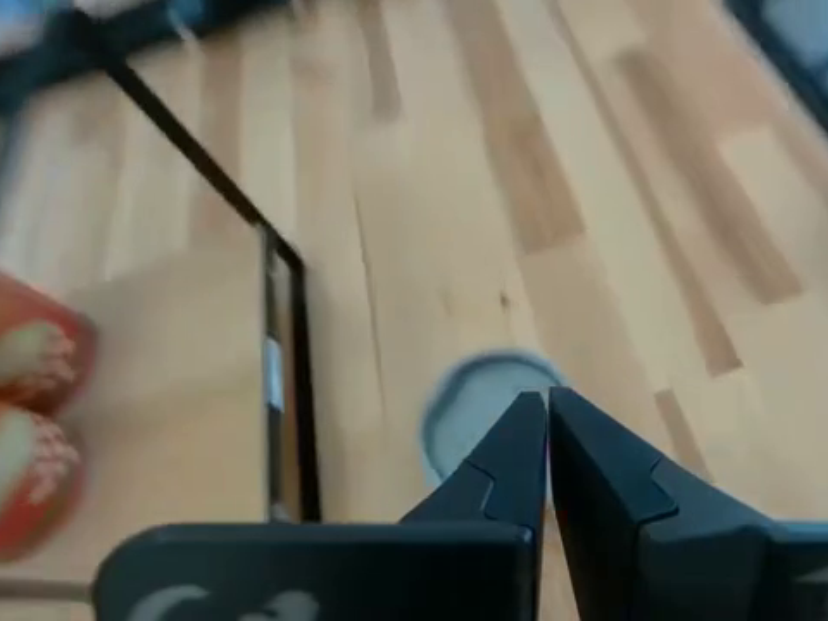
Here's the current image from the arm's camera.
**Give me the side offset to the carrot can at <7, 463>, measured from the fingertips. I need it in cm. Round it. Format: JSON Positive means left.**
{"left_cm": 21}

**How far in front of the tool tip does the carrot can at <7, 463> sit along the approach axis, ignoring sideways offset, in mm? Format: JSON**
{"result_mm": 97}

